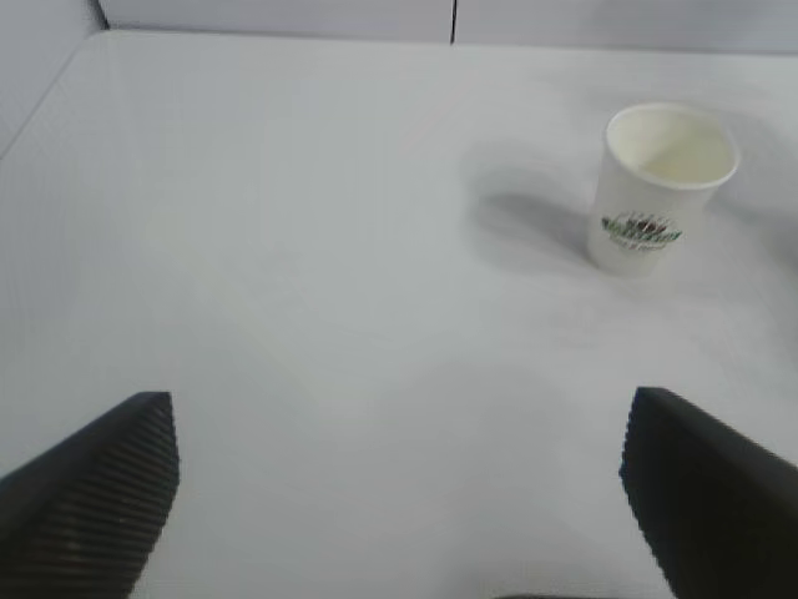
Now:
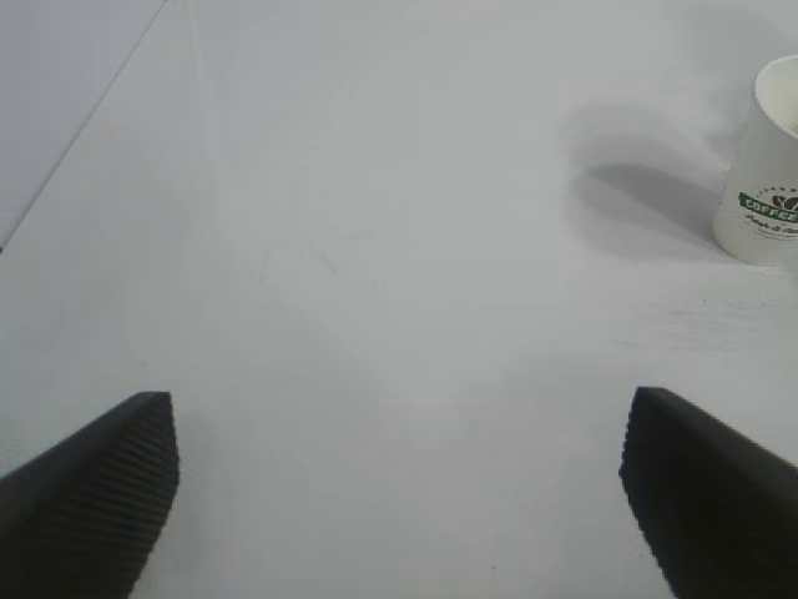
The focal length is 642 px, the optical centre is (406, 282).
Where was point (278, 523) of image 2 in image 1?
[206, 522]
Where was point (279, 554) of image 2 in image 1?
[208, 550]
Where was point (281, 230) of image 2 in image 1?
[204, 254]
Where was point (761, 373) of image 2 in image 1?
[625, 369]
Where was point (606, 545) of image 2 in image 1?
[497, 522]
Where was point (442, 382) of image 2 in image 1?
[355, 388]
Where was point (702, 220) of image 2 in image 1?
[578, 240]
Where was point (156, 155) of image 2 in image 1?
[79, 185]
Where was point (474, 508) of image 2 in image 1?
[384, 497]
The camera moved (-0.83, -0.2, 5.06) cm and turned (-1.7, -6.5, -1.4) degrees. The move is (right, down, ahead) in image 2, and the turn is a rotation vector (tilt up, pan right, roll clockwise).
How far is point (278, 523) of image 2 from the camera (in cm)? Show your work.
Match in image 1: (206, 522)
Lens distortion: small
Corrected for the turn = (206, 522) rotated by (1.7, 6.5, 1.4) degrees = (280, 490)
Shift in y = 490 − 523 = -33 px
Pixels from centre = 490 − 282 = 208 px
Depth = (focal length × move down − pixels from centre × move ahead) ÷ shift = (642 × (-0.2) − 208 × 5.06) ÷ (-33) = (-128.4 − 1052.48) ÷ (-33) = -1180.88 ÷ (-33) = 35.8 cm
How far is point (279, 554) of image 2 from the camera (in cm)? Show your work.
Match in image 1: (208, 550)
Lens distortion: small
Corrected for the turn = (208, 550) rotated by (1.7, 6.5, 1.4) degrees = (281, 517)
Shift in y = 517 − 554 = -37 px
Pixels from centre = 517 − 282 = 235 px
Depth = (focal length × move down − pixels from centre × move ahead) ÷ shift = (642 × (-0.2) − 235 × 5.06) ÷ (-37) = (-128.4 − 1189.1) ÷ (-37) = -1317.5 ÷ (-37) = 35.6 cm
